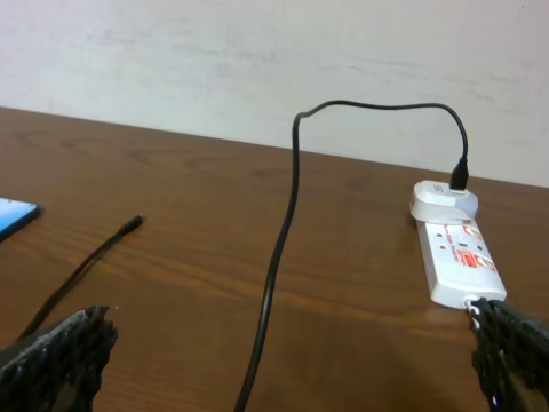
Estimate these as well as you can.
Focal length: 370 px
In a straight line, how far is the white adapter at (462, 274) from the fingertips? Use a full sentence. The white adapter at (462, 274) lies roughly 297 mm from the fingertips.
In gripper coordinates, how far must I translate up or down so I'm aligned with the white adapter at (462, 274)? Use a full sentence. The up/down offset of the white adapter at (462, 274) from the tool axis, in the gripper's own frame, is 129 mm down.
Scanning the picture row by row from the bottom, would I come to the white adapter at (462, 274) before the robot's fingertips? No.
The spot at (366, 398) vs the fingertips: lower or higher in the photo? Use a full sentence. The spot at (366, 398) is lower in the photo.
